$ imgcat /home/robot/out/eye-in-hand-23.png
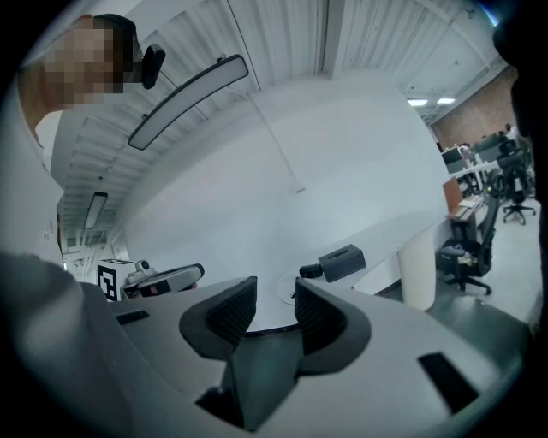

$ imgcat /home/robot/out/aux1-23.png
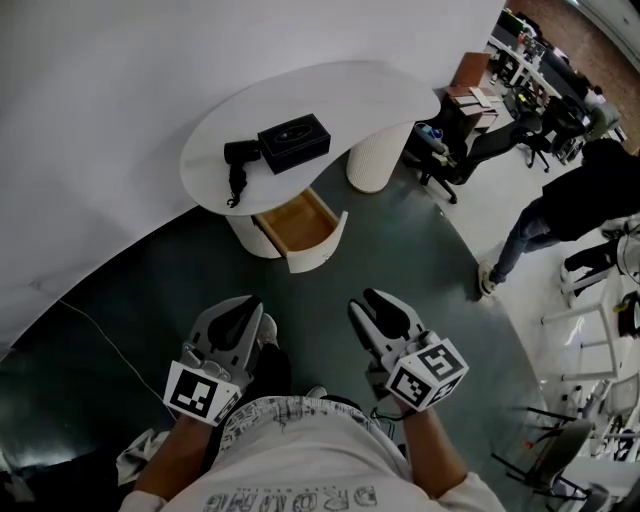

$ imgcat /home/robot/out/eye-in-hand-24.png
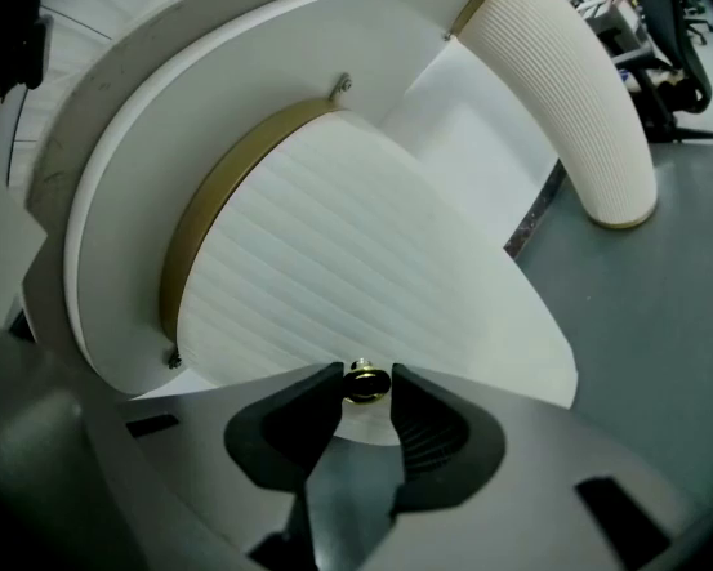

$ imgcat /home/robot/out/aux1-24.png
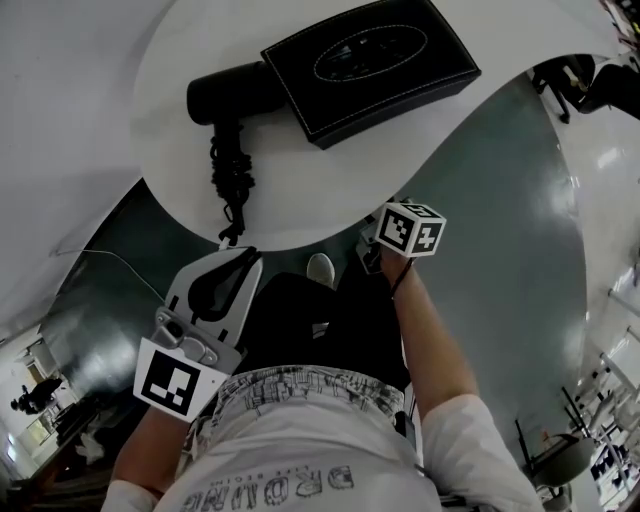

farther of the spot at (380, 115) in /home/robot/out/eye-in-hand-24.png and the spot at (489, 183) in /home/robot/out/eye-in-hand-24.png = spot at (489, 183) in /home/robot/out/eye-in-hand-24.png
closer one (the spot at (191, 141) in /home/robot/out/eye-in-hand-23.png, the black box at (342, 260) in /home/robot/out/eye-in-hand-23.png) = black box at (342, 260) in /home/robot/out/eye-in-hand-23.png
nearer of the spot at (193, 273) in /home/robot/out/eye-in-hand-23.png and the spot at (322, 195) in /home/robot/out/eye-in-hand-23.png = spot at (193, 273) in /home/robot/out/eye-in-hand-23.png
